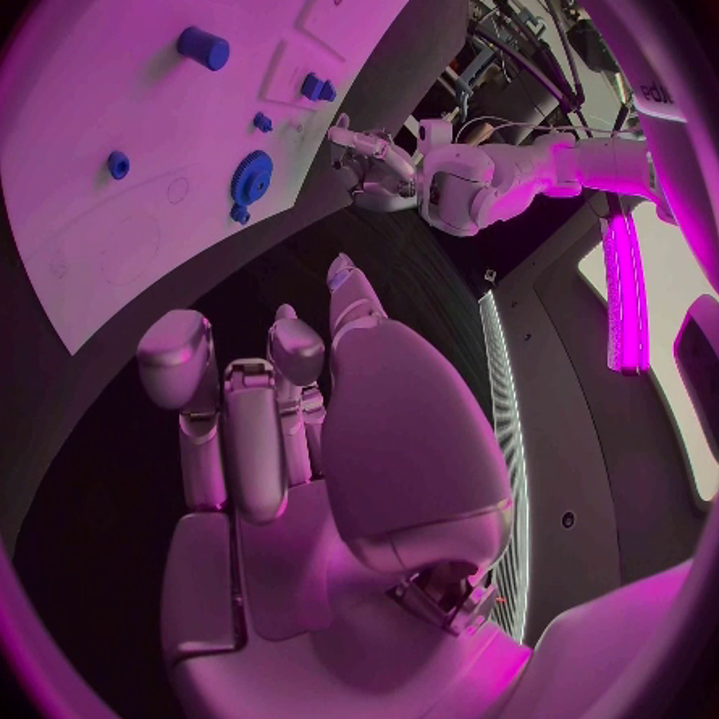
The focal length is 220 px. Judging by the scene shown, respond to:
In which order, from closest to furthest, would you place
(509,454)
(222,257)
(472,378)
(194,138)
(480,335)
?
1. (194,138)
2. (222,257)
3. (509,454)
4. (472,378)
5. (480,335)

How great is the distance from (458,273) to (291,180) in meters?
2.661

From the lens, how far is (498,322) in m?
2.188

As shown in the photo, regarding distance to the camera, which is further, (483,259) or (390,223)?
(483,259)

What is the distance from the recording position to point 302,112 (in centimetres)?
20.1

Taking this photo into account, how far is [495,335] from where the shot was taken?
83.65 inches

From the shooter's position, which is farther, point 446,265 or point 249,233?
point 446,265

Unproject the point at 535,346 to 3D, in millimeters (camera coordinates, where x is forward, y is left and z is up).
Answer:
(1583, -1567, 78)

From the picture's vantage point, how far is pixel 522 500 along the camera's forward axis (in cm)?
106.3

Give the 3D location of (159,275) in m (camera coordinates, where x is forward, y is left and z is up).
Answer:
(0.174, 0.225, 0.075)

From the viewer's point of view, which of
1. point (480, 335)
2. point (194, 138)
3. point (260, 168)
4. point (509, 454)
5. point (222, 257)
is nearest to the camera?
point (194, 138)

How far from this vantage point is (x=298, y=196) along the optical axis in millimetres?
373

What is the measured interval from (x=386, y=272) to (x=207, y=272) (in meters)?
1.159

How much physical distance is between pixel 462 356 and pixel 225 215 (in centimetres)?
173.7

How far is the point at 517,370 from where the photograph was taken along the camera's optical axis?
1.641 m

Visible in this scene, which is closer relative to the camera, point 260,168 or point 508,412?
point 260,168

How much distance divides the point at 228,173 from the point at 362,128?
12.90 inches

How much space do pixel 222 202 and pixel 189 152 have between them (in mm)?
86

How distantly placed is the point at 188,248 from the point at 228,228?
6.8cm

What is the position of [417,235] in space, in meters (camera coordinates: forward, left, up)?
(2.096, -0.618, 1.035)

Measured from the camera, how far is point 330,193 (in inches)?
19.81

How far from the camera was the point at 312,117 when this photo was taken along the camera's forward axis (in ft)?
0.727

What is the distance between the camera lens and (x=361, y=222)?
135.9 centimetres
